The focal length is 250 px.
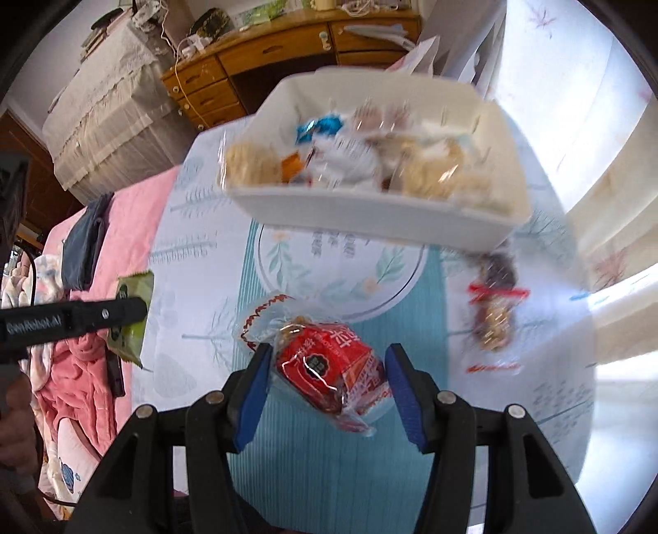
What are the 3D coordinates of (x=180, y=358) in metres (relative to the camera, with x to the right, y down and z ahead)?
(-0.190, 0.096, 0.268)

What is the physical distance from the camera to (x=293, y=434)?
0.22 m

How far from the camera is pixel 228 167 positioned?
22.3cm

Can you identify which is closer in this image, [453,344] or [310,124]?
[453,344]

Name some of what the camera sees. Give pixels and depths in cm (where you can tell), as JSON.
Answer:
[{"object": "red snack packet", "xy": [329, 370], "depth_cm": 10.1}, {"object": "clear-wrapped snack", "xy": [494, 312]}]

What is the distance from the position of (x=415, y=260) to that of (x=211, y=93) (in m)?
1.23

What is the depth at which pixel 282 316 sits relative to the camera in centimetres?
12.2

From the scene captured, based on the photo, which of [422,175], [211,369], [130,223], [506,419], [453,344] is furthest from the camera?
[130,223]

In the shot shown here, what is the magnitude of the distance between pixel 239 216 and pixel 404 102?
0.29 meters

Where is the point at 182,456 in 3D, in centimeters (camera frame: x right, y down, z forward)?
(-19.2, 22.4, 22.5)

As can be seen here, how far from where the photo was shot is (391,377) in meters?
0.11

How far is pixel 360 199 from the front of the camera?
197mm

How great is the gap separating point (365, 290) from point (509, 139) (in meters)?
0.24

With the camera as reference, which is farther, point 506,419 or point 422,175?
point 422,175

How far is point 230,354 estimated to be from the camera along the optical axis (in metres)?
0.26

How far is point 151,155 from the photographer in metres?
1.04

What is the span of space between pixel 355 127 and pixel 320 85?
125mm

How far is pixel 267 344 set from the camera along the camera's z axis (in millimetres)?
111
